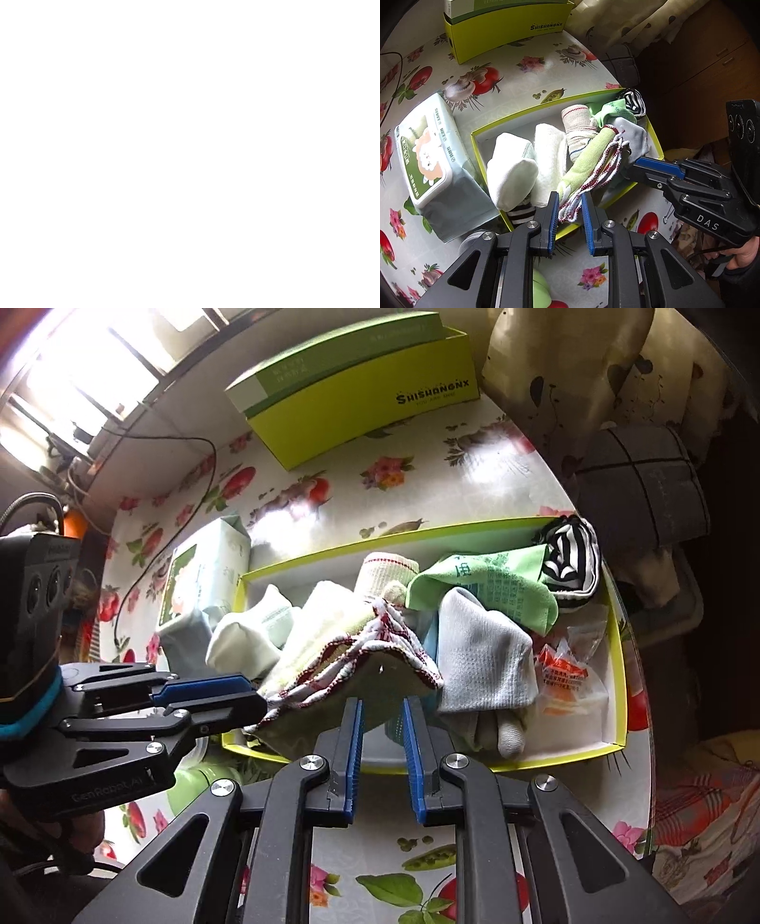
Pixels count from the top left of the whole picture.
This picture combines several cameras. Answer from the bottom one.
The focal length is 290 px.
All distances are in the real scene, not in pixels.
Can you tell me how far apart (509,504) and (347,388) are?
21.8 cm

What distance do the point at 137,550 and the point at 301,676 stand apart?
1.929 feet

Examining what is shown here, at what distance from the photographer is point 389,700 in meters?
0.149

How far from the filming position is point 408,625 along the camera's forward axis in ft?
0.557

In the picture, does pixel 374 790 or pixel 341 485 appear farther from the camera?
pixel 341 485

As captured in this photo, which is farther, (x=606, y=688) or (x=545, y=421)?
(x=545, y=421)

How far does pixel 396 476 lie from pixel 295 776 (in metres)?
0.275

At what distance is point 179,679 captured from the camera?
0.451 feet

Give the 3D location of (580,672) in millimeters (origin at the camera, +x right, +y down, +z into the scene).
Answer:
(116, 24, 138)

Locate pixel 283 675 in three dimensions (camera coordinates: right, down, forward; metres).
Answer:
(-0.059, 0.028, 0.172)

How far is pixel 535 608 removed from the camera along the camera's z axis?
0.149 metres

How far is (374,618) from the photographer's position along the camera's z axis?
14.2 cm

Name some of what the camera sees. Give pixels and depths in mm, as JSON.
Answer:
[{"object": "flowered counter", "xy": [427, 464], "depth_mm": 255}]

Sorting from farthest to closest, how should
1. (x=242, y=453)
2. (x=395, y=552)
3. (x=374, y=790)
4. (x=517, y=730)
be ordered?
(x=242, y=453)
(x=395, y=552)
(x=374, y=790)
(x=517, y=730)

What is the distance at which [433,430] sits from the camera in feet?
0.886

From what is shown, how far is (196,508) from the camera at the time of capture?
1.311ft

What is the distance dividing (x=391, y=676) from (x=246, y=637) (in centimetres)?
10.8

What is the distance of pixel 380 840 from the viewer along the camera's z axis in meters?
0.172
